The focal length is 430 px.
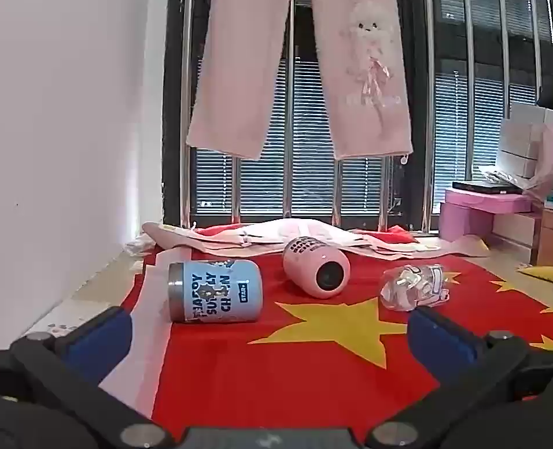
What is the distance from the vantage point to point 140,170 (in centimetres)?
108.5

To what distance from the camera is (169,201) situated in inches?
43.71

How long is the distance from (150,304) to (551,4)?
1.483 meters

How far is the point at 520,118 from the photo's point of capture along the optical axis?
1021mm

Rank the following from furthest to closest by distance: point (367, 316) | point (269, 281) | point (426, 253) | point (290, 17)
point (290, 17) → point (426, 253) → point (269, 281) → point (367, 316)

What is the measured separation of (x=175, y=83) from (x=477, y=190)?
2.648 feet

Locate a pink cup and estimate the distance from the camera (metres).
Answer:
[316, 266], 0.614 metres

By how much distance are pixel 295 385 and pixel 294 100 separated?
0.815m

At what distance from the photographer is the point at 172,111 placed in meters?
1.062

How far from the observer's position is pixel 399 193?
1.166 metres

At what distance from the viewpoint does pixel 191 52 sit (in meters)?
1.008

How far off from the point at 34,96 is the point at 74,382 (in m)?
0.508

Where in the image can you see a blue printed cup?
(214, 290)

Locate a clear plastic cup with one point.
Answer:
(413, 285)

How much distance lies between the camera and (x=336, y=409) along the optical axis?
0.341 metres

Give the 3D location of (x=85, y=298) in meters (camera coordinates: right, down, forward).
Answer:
(-0.286, 0.114, 0.602)

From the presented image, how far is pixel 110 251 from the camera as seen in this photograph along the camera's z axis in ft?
2.730

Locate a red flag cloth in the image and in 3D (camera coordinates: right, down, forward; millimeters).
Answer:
(274, 373), at (-2, 145, 404)

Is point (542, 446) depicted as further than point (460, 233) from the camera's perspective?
No

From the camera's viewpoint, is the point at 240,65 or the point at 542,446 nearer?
the point at 542,446

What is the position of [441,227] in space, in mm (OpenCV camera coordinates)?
(444, 10, 1113)
